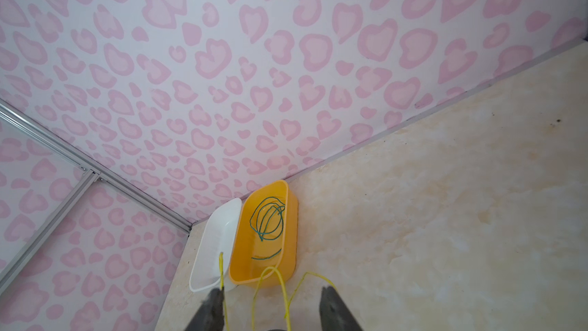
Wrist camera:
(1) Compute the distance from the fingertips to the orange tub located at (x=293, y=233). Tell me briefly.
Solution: The orange tub located at (x=293, y=233) is 44.4 centimetres away.
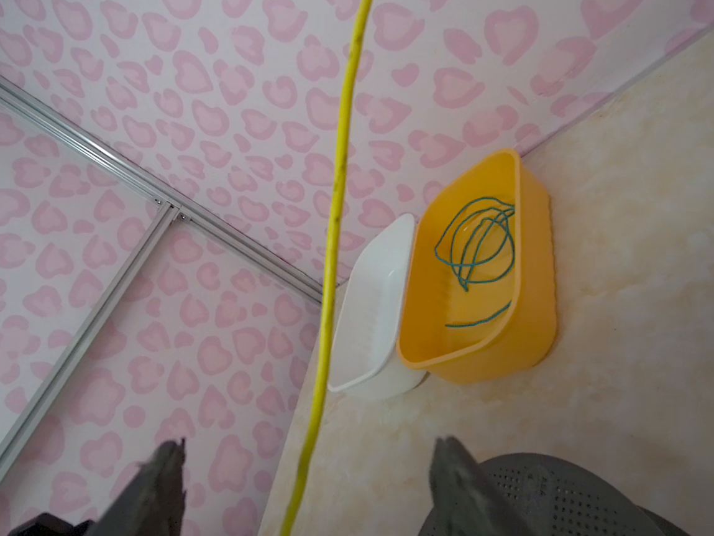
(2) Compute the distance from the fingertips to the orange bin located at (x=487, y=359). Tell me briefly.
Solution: The orange bin located at (x=487, y=359) is 32.5 centimetres away.
